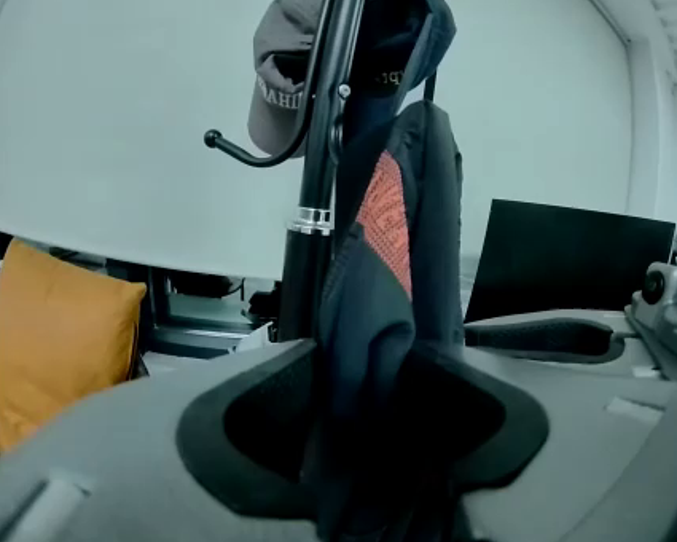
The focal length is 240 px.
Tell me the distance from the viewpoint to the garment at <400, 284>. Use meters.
0.093 m.
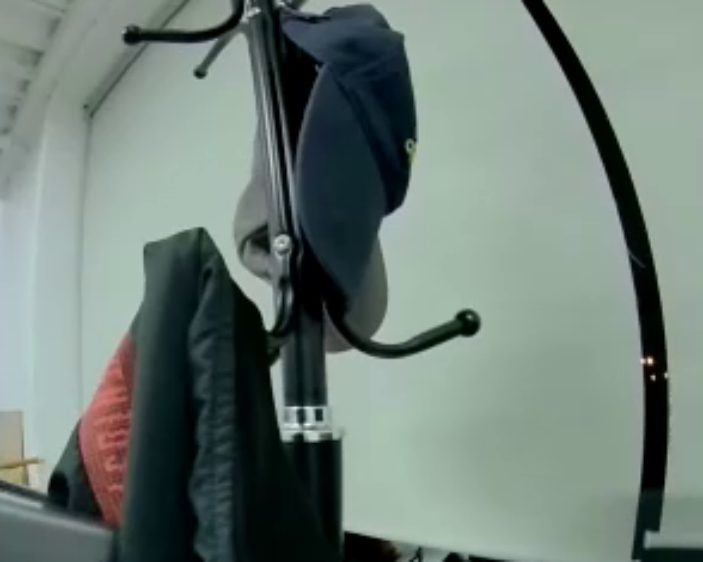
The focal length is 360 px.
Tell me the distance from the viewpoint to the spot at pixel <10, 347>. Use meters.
1.351 m.
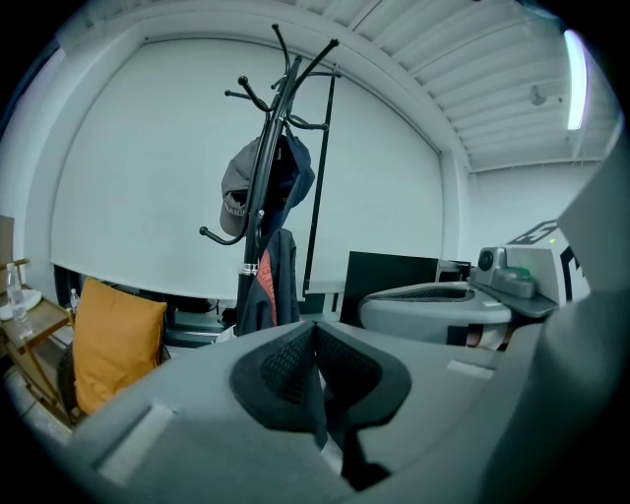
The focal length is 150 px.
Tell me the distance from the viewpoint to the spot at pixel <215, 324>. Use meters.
0.822 m.
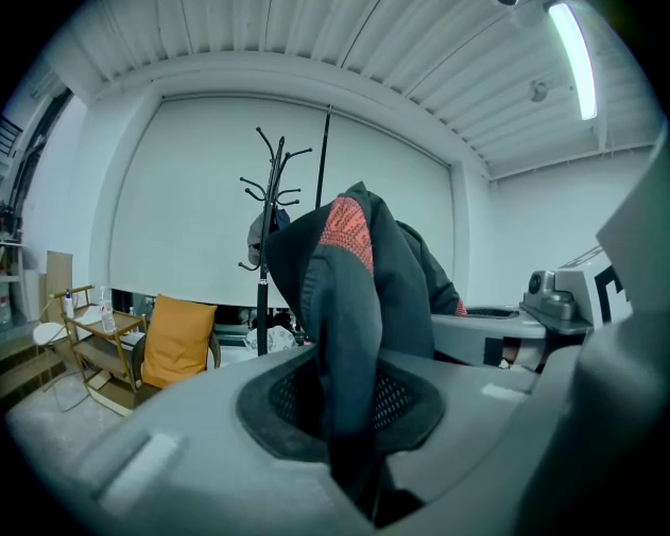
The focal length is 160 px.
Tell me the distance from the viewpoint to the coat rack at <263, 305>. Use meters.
0.700 m.
